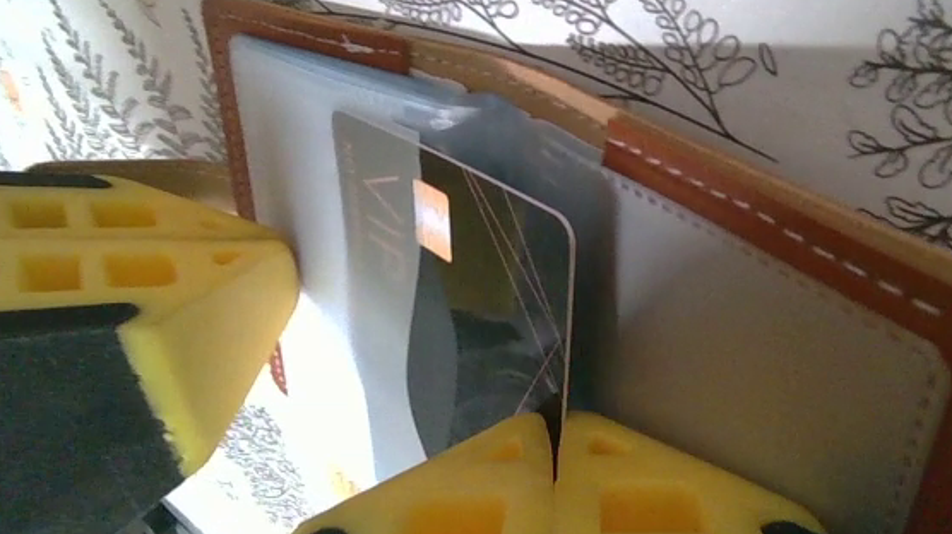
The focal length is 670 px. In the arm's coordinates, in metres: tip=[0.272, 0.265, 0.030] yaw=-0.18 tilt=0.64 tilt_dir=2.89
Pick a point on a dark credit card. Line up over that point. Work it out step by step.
Dark credit card: at (488, 296)
Spot straight below the gripper: (585, 413)
Error right in the picture ≈ -0.016 m
Error up in the picture ≈ 0.016 m
Picture right, in the arm's axes = (cos(yaw), sin(yaw)) = (cos(-0.18), sin(-0.18)) = (0.984, -0.179)
Picture up, in the arm's axes = (-sin(yaw), cos(yaw)) = (0.179, 0.984)
Move = error right · picture right + error up · picture up = -0.016 · (0.984, -0.179) + 0.016 · (0.179, 0.984) = (-0.013, 0.019) m
New position = tip + move = (0.272, 0.265) + (-0.013, 0.019) = (0.259, 0.284) m
Length of the move = √((-0.013)² + 0.019²) = 0.023 m
Lined up to begin with (within 0.02 m)? 0.023 ≥ 0.02, so no
